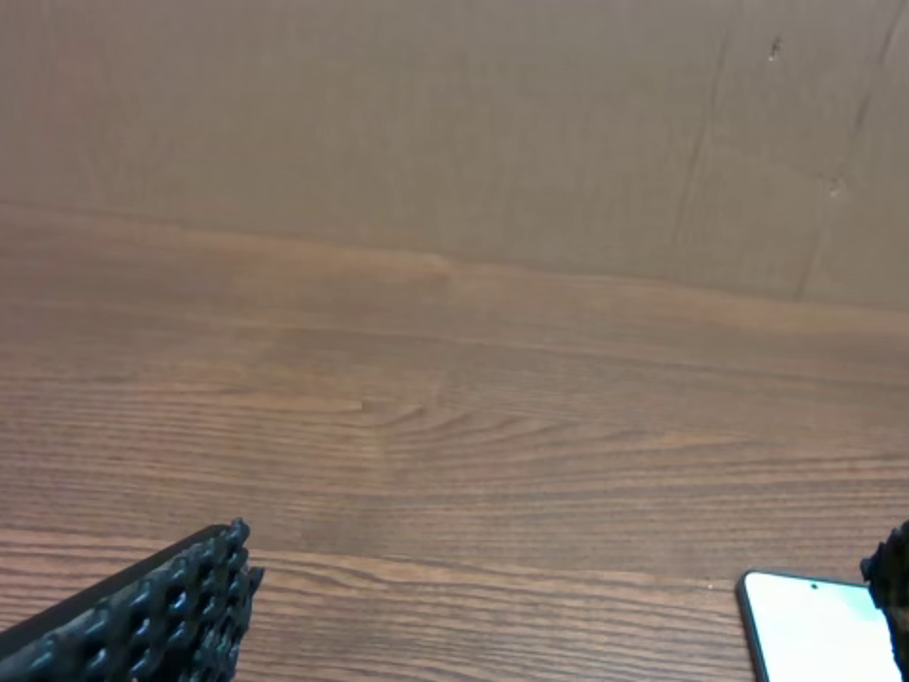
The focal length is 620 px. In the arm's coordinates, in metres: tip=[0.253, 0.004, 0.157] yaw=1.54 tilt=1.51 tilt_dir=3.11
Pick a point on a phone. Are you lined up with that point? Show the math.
Phone: pixel (815, 618)
Where the gripper would land, going straight down: below the picture
Gap right in the picture ~ 0.155 m
Gap up in the picture ~ 0.124 m
Picture right, in the arm's axes = (cos(yaw), sin(yaw)) = (cos(1.54), sin(1.54)) = (0.031, 1.000)
Picture up, in the arm's axes = (-sin(yaw), cos(yaw)) = (-1.000, 0.031)
Move = gap right * picture right + gap up * picture up = 0.155 * (0.031, 1.000) + 0.124 * (-1.000, 0.031) = (-0.119, 0.159) m
Target = tip + move = (0.253, 0.004) + (-0.119, 0.159) = (0.134, 0.163) m
Length of the move = sqrt((-0.119)**2 + 0.159**2) = 0.199 m
Lined up (within 0.02 m)? 0.199 >= 0.02, so no
